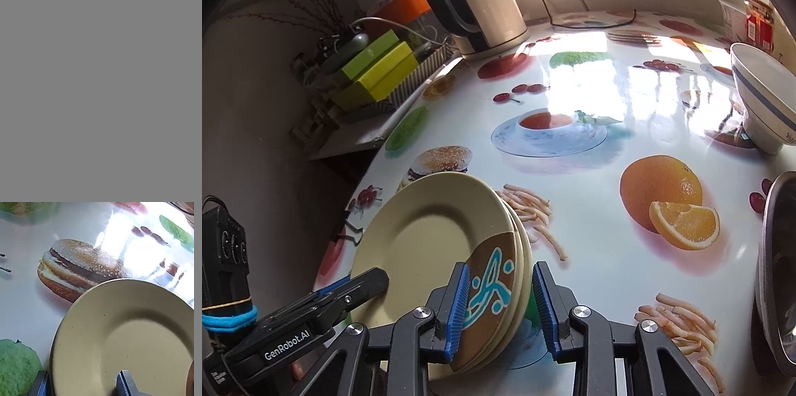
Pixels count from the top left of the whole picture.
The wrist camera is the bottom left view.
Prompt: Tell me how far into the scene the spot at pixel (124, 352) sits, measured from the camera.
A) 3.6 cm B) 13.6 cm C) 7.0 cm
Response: B) 13.6 cm

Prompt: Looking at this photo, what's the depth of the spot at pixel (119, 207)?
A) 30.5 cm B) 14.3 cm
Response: A) 30.5 cm

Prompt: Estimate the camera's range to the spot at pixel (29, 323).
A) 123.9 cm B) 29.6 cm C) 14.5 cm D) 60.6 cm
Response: C) 14.5 cm

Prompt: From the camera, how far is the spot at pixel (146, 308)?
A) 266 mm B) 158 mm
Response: B) 158 mm

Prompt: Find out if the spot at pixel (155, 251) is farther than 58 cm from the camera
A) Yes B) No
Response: B) No

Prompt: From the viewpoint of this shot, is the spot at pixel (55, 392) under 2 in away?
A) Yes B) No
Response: B) No

